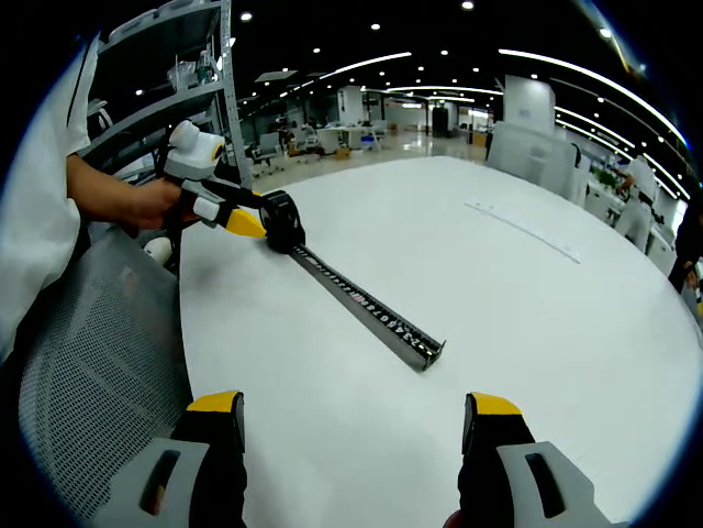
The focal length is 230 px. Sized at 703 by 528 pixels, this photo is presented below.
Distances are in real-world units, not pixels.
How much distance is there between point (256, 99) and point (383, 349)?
660.2cm

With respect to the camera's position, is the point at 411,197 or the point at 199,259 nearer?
the point at 199,259

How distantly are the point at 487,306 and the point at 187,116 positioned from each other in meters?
1.786

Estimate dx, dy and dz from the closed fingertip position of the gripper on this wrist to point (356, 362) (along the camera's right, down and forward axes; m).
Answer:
(-0.003, 0.008, 0.060)

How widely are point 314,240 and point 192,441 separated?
12.97 inches

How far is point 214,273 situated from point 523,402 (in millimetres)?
419

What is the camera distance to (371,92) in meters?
4.711

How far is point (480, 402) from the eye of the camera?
0.089 m

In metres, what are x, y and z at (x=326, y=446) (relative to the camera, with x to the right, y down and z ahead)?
(-0.020, 0.118, 0.132)

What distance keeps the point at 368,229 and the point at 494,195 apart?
1.200 ft

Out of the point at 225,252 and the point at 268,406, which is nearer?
the point at 268,406

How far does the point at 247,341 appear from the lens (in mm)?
209

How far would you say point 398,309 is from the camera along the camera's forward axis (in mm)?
233

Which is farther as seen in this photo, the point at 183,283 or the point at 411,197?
the point at 411,197

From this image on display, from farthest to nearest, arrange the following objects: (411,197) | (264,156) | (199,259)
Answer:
1. (264,156)
2. (411,197)
3. (199,259)

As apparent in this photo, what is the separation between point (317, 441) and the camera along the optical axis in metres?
0.135

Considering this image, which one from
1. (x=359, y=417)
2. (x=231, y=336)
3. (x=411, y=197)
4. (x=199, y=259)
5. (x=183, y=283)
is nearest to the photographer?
(x=359, y=417)

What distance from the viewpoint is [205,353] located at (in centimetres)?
19.8

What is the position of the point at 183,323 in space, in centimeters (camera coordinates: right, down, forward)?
(-22.0, 5.9, 23.7)

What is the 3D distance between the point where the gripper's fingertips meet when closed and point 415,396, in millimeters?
60

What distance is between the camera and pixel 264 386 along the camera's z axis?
17.0cm

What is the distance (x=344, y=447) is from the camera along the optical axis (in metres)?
0.131

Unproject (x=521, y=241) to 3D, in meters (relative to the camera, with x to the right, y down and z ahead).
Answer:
(0.274, -0.061, 0.311)

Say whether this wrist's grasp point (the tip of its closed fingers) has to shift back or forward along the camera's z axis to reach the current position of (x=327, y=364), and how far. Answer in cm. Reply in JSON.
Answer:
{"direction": "forward", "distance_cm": 6.0}

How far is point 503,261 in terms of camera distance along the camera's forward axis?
0.274m

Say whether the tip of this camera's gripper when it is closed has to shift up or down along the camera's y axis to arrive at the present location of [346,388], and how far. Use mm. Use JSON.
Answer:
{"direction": "down", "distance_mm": 25}

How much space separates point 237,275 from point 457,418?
1.047ft
